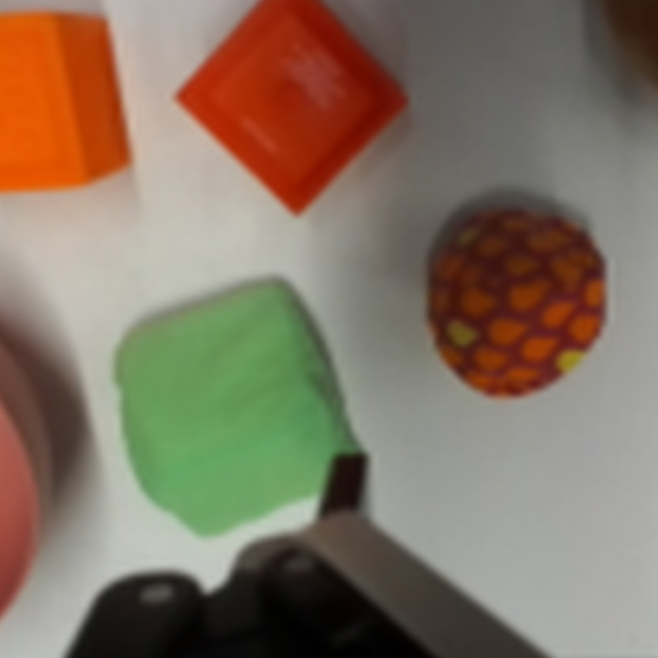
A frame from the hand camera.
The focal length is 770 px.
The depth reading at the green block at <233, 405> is 30.7 centimeters.
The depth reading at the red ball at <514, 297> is 26.2 centimeters.
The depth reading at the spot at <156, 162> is 31.8 centimeters.
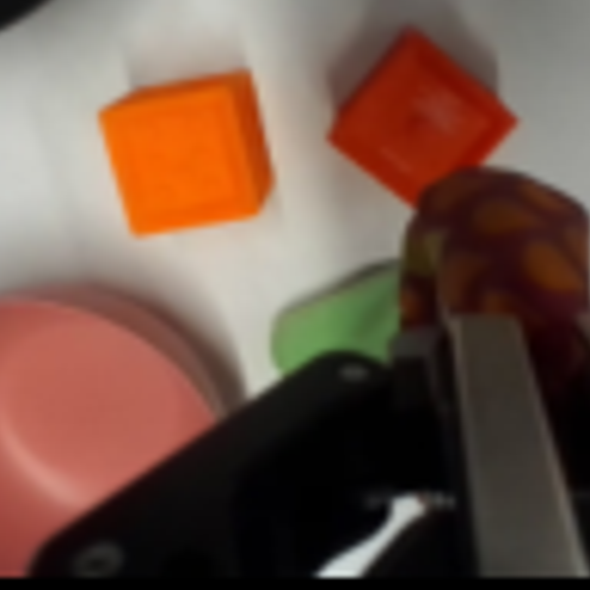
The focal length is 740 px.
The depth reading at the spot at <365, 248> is 36.1 centimeters.
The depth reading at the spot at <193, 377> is 34.2 centimeters.
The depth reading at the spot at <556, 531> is 7.4 centimeters.
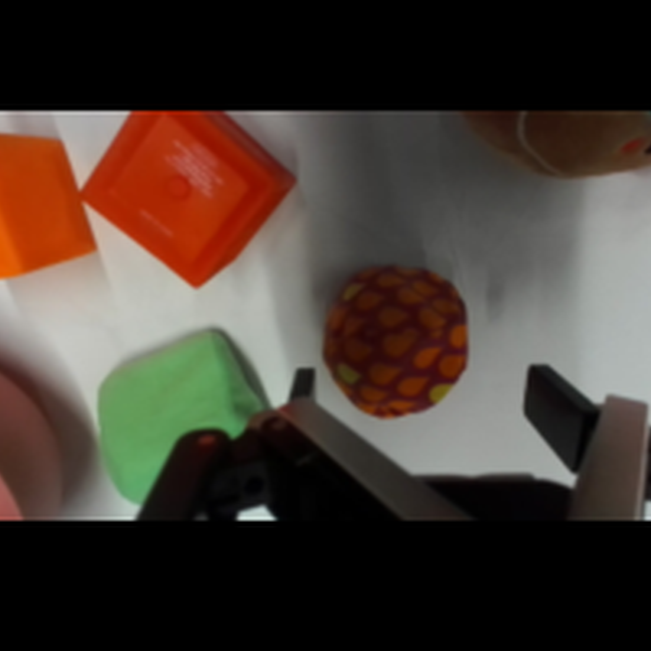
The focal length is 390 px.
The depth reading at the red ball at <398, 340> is 15.6 centimeters.
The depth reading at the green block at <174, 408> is 20.0 centimeters.
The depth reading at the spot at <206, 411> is 19.7 centimeters.
